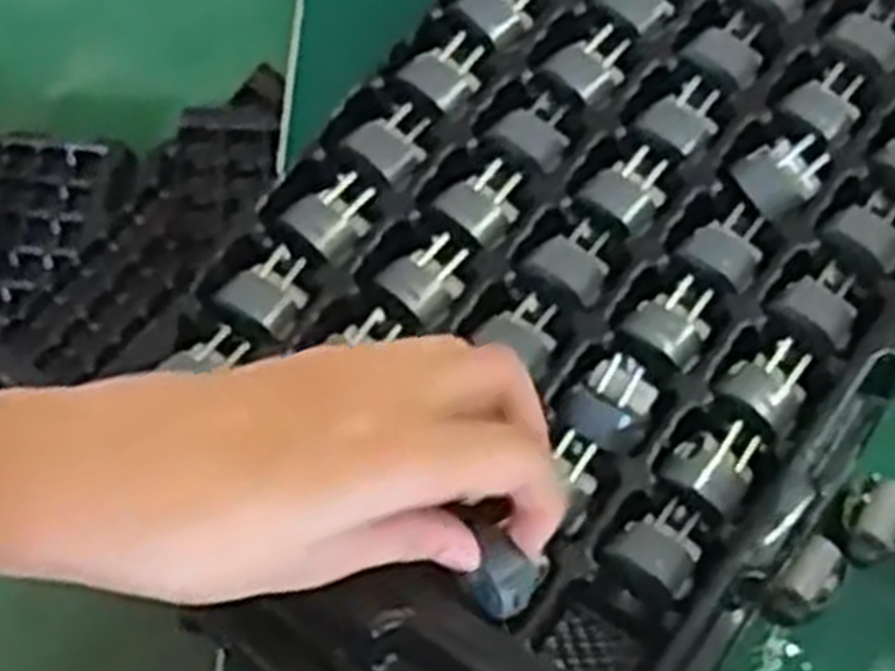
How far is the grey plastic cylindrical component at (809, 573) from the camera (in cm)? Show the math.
Opposite edges: (836, 543), (773, 620)
True size: about 3.3 cm
Size in pixels = sqrt((836 - 773)^2 + (620 - 543)^2) = 99 px
Focal length: about 1290 px
Depth = focal length * true size / size in pixels = 1290 * 3.3 / 99 = 43.0 cm
